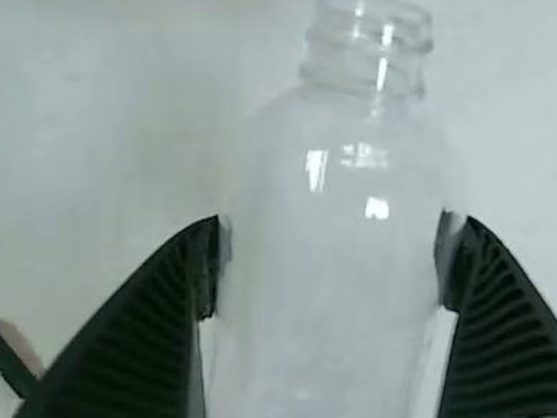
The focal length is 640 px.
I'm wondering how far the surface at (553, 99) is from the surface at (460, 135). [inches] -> about 1.1 inches
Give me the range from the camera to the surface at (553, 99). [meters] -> about 0.182 meters
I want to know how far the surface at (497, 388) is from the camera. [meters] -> about 0.091 meters
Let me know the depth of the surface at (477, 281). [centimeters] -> about 11.5 centimeters
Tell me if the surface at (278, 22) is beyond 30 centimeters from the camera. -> no
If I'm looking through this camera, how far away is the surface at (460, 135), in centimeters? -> about 18.9 centimeters
